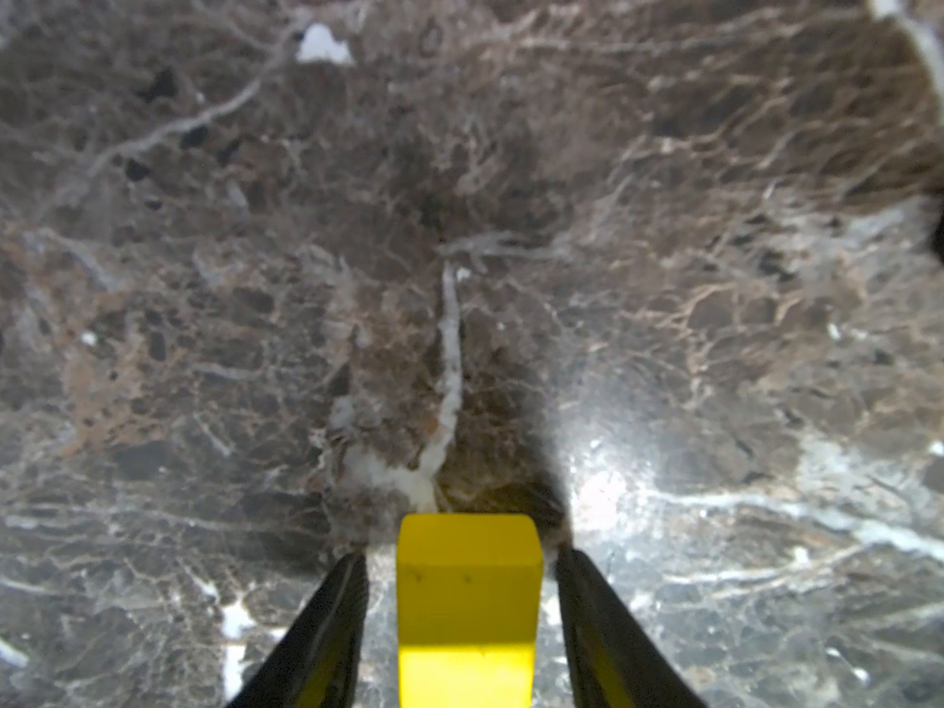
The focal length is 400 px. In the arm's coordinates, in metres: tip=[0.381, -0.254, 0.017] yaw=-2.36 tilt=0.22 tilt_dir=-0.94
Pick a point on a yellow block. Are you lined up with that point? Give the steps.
Yellow block: pixel (468, 559)
Going straight down, the gripper lands at: (457, 568)
Gap right in the picture ≈ 0.001 m
Gap up in the picture ≈ 0.017 m
Picture right, in the arm's axes = (cos(yaw), sin(yaw)) = (cos(-2.36), sin(-2.36)) = (-0.710, -0.704)
Picture up, in the arm's axes = (-sin(yaw), cos(yaw)) = (0.704, -0.710)
Move = gap right × picture right + gap up × picture up = 0.001 × (-0.710, -0.704) + 0.017 × (0.704, -0.710) = (0.011, -0.013) m
Target = tip + move = (0.381, -0.254) + (0.011, -0.013) = (0.392, -0.267) m
Length of the move = √(0.011² + (-0.013)²) = 0.017 m
Lined up (within 0.02 m)? 0.017 < 0.02, so yes
